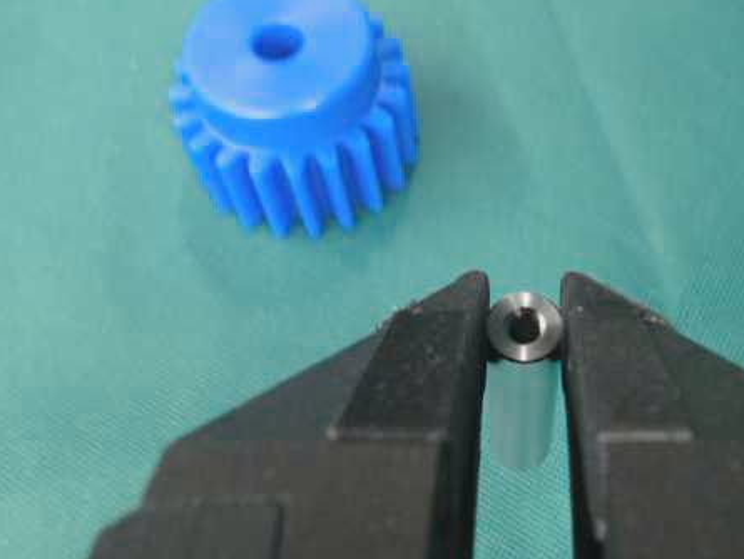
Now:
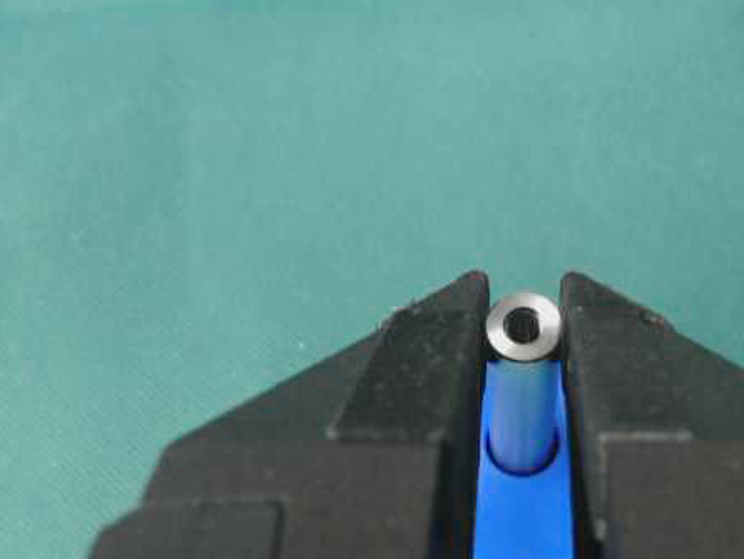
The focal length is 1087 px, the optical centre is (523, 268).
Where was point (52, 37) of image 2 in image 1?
out of view
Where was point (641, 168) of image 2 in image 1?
out of view
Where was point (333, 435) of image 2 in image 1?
on the gripper
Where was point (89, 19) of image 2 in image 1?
out of view
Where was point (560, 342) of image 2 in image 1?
moved
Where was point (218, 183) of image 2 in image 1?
out of view
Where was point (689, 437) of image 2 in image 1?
on the gripper
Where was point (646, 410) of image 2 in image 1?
on the gripper
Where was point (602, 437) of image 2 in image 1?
on the gripper
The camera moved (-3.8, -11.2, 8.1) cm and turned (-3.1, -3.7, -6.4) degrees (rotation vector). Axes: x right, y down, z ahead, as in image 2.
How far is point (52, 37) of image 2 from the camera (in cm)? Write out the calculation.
Match in image 1: out of view, so can't triangulate
Estimated depth ≈ 30.7 cm
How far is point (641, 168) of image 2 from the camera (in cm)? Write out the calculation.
Match in image 1: out of view, so can't triangulate
Estimated depth ≈ 28.2 cm
